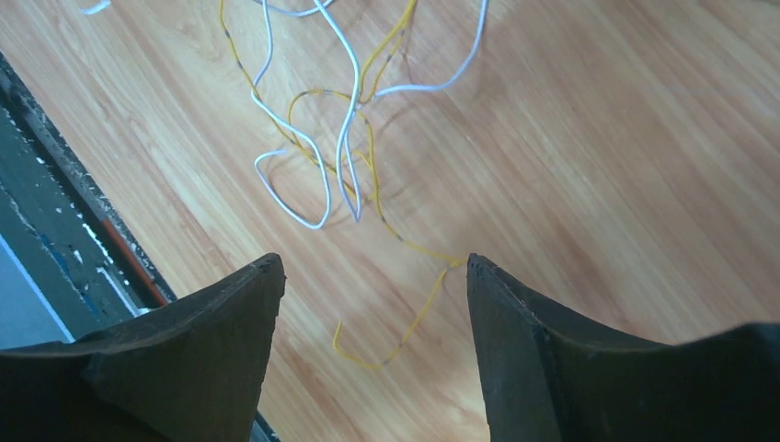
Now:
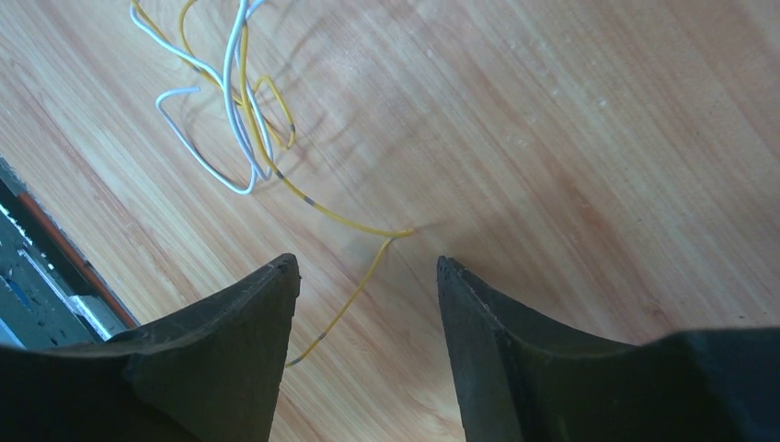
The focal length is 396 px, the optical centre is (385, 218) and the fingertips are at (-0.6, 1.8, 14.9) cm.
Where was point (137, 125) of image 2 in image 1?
[231, 173]
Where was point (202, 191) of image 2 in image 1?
[279, 225]
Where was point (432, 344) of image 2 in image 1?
[459, 347]
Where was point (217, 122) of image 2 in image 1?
[299, 173]
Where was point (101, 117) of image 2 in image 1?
[200, 164]
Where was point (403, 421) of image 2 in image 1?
[432, 414]
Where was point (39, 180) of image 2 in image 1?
[130, 209]
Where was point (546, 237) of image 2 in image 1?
[548, 268]
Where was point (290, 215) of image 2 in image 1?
[353, 247]
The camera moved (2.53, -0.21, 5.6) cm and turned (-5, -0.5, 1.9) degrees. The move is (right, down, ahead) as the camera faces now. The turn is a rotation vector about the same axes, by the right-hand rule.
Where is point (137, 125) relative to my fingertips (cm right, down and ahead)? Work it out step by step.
In image 1: (231, 173)
Lens distortion: small
Without the rotation = (231, 173) rotated by (5, 0.5, -1.9) degrees = (231, 143)
Shift in x = 231 − 137 = 94 px
Pixels from centre = 231 − 385 = -154 px
Depth = (focal length × move right − pixels from centre × move ahead) ÷ shift = (396 × 2.53 − (-154) × 5.6) ÷ 94 = (1001.88 − (-862.4)) ÷ 94 = 1864.28 ÷ 94 = 19.8 cm
Right of the camera ≈ -12.6 cm
Down from the camera ≈ -4.7 cm
From the fingertips = (right, down, depth) − fingertips = (-12.6, -4.7, 19.8) − (-0.6, 1.8, 14.9) = (-12.0, -6.5, 4.9) cm
Would closing now pinch that exact spot? no
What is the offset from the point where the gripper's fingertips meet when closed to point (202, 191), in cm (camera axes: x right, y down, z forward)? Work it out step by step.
In image 1: (279, 225)
Lens distortion: small
Without the rotation = (279, 225) rotated by (5, 0.5, -1.9) degrees = (282, 194)
Shift in x = 282 − 202 = 80 px
Pixels from centre = 282 − 385 = -103 px
Depth = (focal length × move right − pixels from centre × move ahead) ÷ shift = (396 × 2.53 − (-103) × 5.6) ÷ 80 = (1001.88 − (-576.8)) ÷ 80 = 1578.68 ÷ 80 = 19.7 cm
Right of the camera = (x − centre x) × depth ÷ focal length = (202 − 385) × 19.7 ÷ 396 = -9.1 cm
Down from the camera = (y − centre y) × depth ÷ focal length = (191 − 218) × 19.7 ÷ 396 = -1.3 cm
From the fingertips = (right, down, depth) − fingertips = (-9.1, -1.3, 19.7) − (-0.6, 1.8, 14.9) = (-8.5, -3.1, 4.8) cm
Would closing now pinch that exact spot? no
